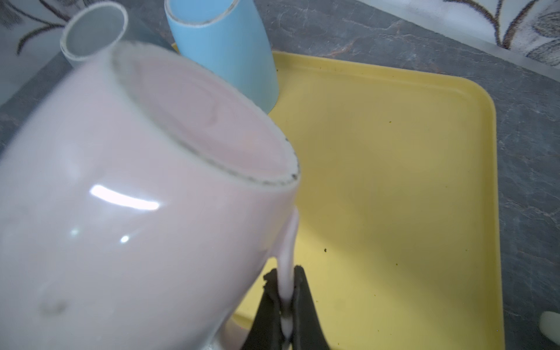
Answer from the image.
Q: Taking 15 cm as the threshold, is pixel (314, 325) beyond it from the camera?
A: no
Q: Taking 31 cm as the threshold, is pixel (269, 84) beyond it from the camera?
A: no
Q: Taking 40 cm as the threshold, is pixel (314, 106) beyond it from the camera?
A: no
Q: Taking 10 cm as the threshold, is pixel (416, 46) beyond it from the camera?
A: yes
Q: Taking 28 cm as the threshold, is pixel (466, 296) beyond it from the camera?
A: no
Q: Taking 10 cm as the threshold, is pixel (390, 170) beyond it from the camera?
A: yes
